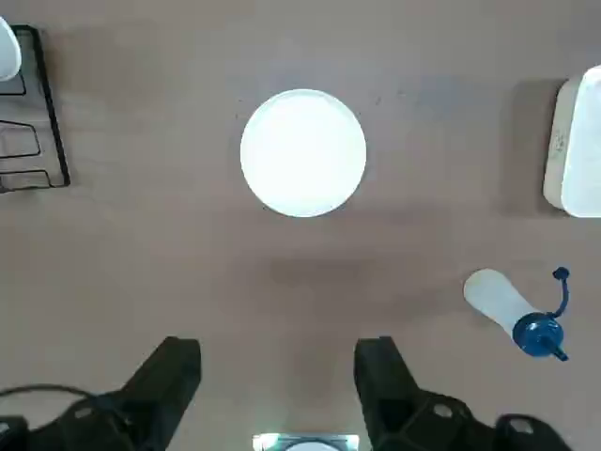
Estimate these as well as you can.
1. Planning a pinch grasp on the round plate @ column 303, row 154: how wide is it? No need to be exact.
18 cm
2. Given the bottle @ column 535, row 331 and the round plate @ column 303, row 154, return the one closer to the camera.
The bottle
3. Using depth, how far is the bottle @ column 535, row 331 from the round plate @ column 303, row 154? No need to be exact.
38 cm
